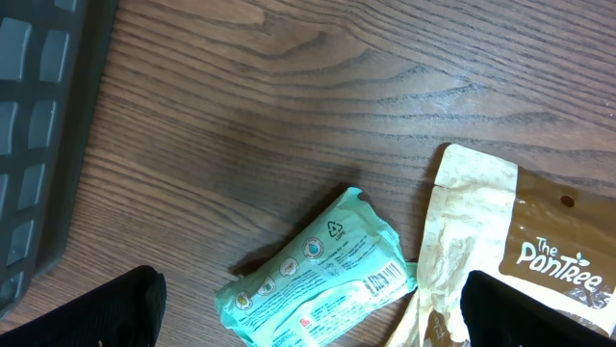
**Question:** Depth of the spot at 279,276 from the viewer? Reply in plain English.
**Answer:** About 19.0 cm.

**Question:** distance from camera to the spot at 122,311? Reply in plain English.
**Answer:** The spot at 122,311 sits about 7.8 cm away.

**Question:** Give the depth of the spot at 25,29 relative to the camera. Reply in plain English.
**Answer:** About 13.5 cm from the camera.

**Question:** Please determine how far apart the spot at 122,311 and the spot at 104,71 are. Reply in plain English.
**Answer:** 18.8 cm

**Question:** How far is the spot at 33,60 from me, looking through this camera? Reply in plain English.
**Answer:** I'd say 14.4 cm.

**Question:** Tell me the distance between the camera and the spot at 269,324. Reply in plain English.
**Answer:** 20.4 cm from the camera.

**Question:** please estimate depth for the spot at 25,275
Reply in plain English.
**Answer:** Maybe 19.5 cm.

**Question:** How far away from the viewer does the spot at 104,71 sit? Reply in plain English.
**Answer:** 20.8 cm or so.

